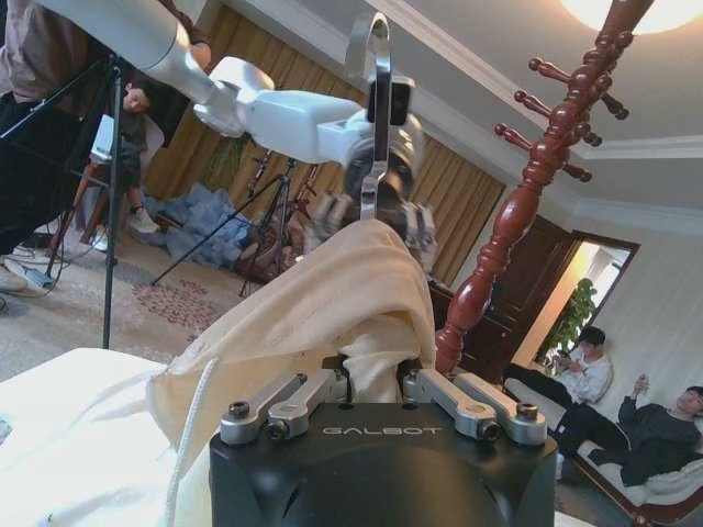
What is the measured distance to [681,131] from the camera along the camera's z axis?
9.820 feet

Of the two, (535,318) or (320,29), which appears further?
(535,318)

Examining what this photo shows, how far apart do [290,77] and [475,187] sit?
2.592 meters

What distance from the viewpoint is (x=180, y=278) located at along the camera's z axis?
3040 mm

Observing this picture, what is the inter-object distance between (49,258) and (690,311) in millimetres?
4533

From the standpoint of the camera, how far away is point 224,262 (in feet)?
12.274

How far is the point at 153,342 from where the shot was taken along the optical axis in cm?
207.1

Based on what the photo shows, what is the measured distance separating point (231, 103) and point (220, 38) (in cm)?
445.0

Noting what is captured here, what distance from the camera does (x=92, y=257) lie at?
259.4 centimetres

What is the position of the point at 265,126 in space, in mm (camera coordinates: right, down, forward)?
(-101, -176, 538)

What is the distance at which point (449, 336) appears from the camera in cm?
101.3

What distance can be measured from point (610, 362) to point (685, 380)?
0.619 metres

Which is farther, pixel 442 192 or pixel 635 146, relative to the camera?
pixel 442 192

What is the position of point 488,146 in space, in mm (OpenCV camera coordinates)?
(1560, -1320, 4697)

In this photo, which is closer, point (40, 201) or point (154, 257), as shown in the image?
point (40, 201)

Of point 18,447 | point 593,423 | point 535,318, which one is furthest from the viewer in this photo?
point 535,318

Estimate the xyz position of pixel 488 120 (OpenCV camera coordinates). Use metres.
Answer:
(1.427, -1.472, 4.290)

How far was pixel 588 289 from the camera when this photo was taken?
4.885m

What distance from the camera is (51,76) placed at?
1353 millimetres

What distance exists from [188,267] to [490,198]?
3845mm

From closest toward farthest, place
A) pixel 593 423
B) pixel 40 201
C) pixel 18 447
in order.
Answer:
pixel 18 447
pixel 40 201
pixel 593 423

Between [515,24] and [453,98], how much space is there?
142.0 cm

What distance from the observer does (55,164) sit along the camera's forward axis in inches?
59.34
